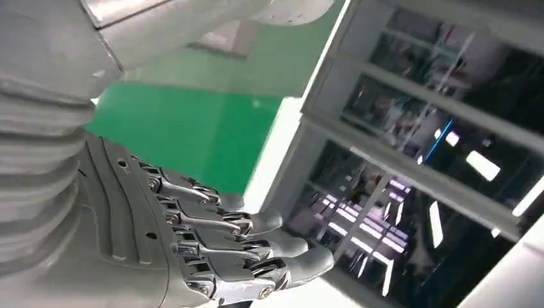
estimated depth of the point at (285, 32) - 50 cm
